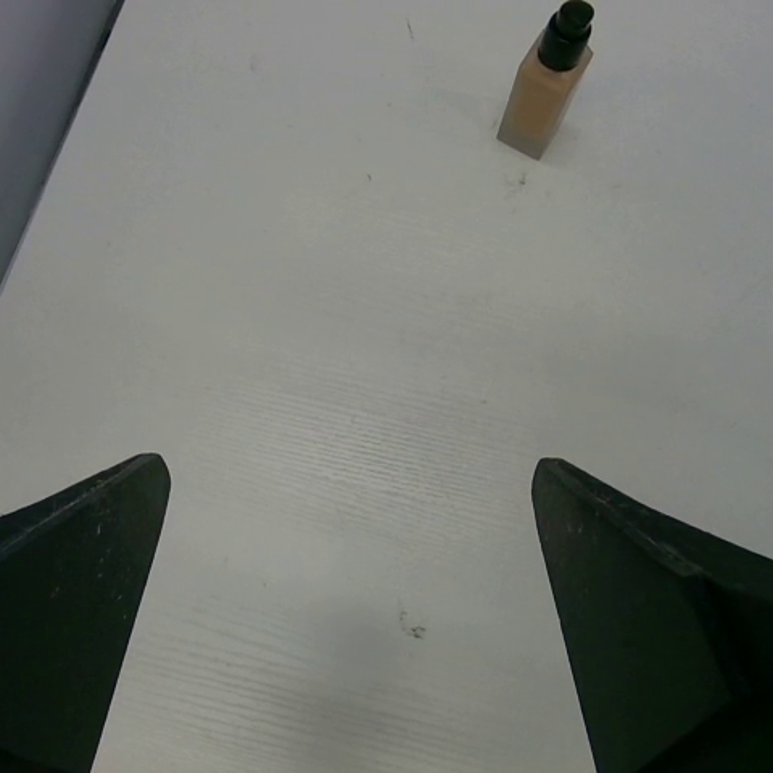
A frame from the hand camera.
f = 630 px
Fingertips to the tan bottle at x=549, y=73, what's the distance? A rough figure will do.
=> 28 centimetres
